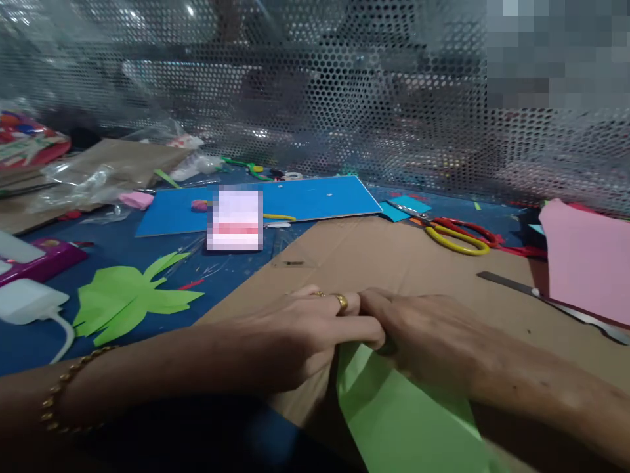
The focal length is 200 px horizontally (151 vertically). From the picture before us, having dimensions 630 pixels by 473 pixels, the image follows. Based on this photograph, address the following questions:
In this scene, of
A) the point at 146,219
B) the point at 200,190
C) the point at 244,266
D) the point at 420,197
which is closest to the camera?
the point at 244,266

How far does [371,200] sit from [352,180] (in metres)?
0.087

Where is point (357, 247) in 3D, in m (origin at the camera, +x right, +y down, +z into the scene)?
(0.064, 0.023, 0.306)

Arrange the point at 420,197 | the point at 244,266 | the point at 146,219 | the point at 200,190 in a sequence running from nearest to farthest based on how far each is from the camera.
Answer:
the point at 244,266 < the point at 146,219 < the point at 200,190 < the point at 420,197

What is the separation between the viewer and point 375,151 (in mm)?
487

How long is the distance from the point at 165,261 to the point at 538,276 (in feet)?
1.669

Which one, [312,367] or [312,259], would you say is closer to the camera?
[312,367]

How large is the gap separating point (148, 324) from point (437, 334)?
0.266m

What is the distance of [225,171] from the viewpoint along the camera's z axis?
52.1 centimetres

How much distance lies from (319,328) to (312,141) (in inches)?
22.24

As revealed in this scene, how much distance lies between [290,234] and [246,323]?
0.204 meters

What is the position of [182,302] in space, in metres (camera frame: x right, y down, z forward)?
(-0.148, 0.097, 0.228)

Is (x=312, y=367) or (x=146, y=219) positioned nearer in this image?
(x=312, y=367)

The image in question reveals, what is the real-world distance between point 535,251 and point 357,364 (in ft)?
1.225

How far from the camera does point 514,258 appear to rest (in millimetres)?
305

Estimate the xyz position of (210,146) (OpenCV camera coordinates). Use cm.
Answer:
(-29.7, -33.9, 58.7)

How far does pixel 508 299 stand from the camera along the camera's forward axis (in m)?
0.243

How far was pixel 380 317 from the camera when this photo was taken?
16.4cm

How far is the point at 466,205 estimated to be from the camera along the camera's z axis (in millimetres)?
434

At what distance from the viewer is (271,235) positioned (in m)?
0.325

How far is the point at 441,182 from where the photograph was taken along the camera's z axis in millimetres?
455

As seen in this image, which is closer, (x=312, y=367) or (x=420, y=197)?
(x=312, y=367)

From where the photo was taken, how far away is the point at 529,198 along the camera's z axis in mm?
426
